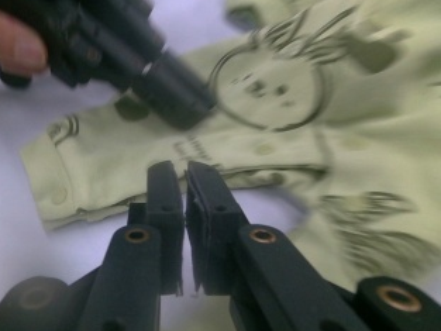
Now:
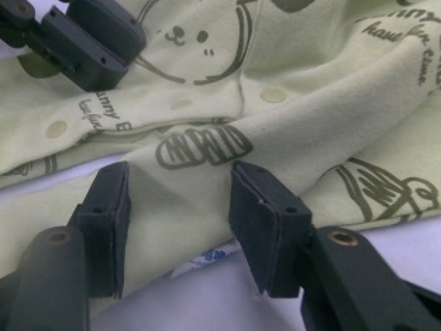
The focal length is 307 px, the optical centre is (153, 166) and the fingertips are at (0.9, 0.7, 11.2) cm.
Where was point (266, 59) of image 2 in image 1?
[346, 112]
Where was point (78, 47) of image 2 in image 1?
[174, 91]
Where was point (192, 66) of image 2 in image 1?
[272, 115]
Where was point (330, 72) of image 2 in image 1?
[411, 126]
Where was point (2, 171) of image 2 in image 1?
[112, 202]
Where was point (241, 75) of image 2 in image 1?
[321, 125]
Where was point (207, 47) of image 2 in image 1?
[287, 99]
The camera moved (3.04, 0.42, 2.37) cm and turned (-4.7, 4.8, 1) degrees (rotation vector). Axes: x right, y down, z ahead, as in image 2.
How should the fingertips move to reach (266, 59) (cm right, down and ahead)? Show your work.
Match in image 1: (346, 112)
Lens distortion: small
Corrected for the turn = (346, 112) rotated by (4.7, -4.8, -1) degrees = (314, 86)
Parallax in x = 314 - 266 = 48 px
Pixels from centre = 314 - 153 = 161 px
Depth = (focal length · move right - pixels from centre · move ahead) / parallax = (307 · 3.04 - 161 · 2.37) / 48 = (933.28 - 381.57) / 48 = 551.71 / 48 = 11.5 cm
Right of the camera = (x - centre x) · depth / focal length = (266 - 153) · 11.5 / 307 = 4.2 cm
Down from the camera = (y - centre y) · depth / focal length = (59 - 166) · 11.5 / 307 = -4.0 cm
From the fingertips = (right, down, depth) - fingertips = (4.2, -4.0, 11.5) - (0.9, 0.7, 11.2) = (3.3, -4.7, 0.3) cm
Would the fingertips close on that exact spot? no
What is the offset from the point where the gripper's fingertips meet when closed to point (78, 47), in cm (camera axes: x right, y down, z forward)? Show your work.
Match in image 1: (174, 91)
Lens distortion: small
Corrected for the turn = (174, 91) rotated by (4.7, -4.8, -1) degrees = (147, 64)
Parallax in x = 147 - 78 = 69 px
Pixels from centre = 147 - 153 = -6 px
Depth = (focal length · move right - pixels from centre · move ahead) / parallax = (307 · 3.04 - (-6) · 2.37) / 69 = (933.28 - (-14.22)) / 69 = 947.5 / 69 = 13.7 cm
Right of the camera = (x - centre x) · depth / focal length = (78 - 153) · 13.7 / 307 = -3.3 cm
Down from the camera = (y - centre y) · depth / focal length = (47 - 166) · 13.7 / 307 = -5.3 cm
From the fingertips = (right, down, depth) - fingertips = (-3.3, -5.3, 13.7) - (0.9, 0.7, 11.2) = (-4.2, -6.0, 2.5) cm
Would the fingertips close on that exact spot? no
